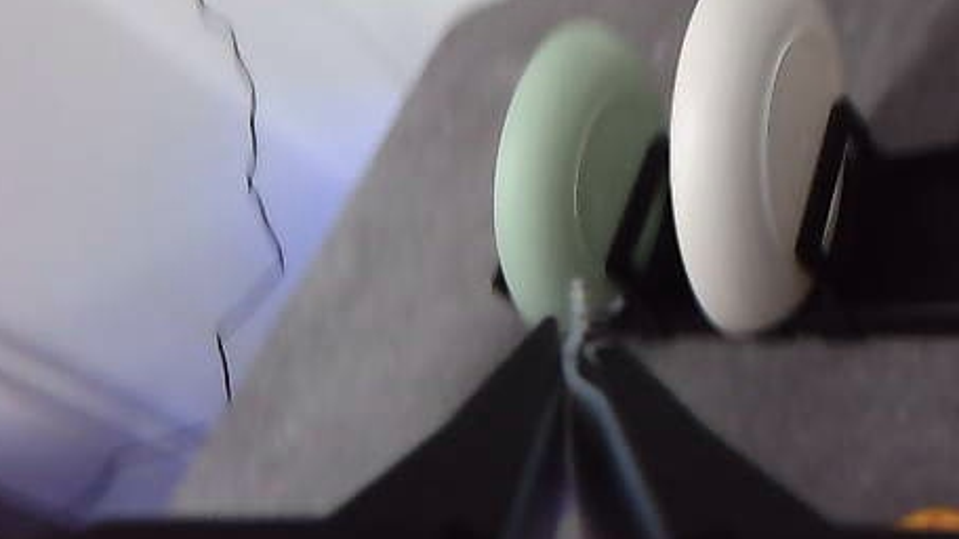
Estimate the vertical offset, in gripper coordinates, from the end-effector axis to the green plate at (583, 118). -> 10.2 cm down
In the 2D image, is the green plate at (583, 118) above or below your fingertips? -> above
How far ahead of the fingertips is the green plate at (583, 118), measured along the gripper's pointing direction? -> ~39.5 cm
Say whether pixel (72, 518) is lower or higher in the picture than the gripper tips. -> lower
